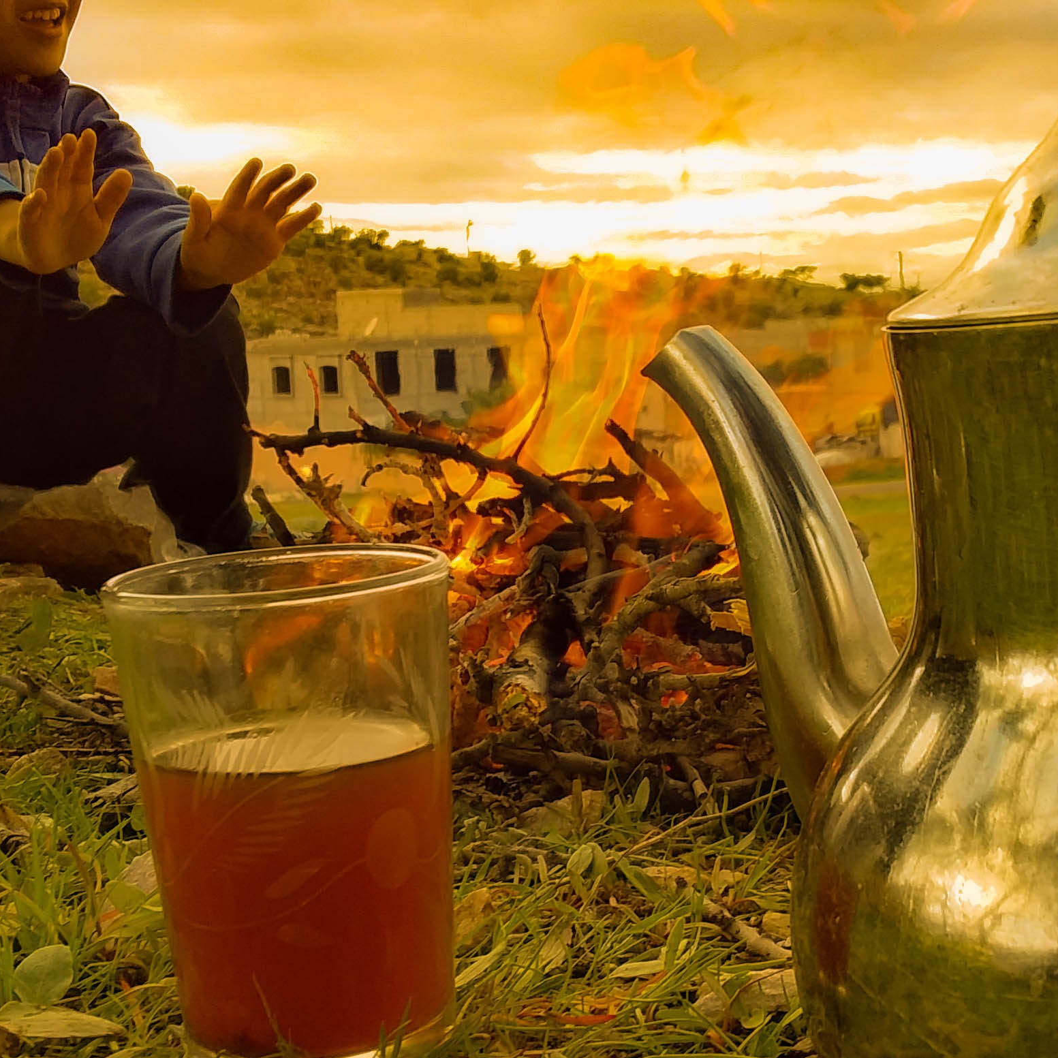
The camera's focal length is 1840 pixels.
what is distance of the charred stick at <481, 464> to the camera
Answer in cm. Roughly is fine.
approximately 129 centimetres
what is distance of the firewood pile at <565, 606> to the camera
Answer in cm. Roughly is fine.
approximately 126 centimetres
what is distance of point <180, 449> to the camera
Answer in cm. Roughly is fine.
approximately 213 centimetres
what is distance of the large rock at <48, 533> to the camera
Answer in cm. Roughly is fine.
approximately 202 centimetres
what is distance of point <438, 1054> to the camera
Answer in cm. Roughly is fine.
approximately 80 centimetres
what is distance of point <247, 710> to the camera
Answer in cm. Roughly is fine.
approximately 76 centimetres
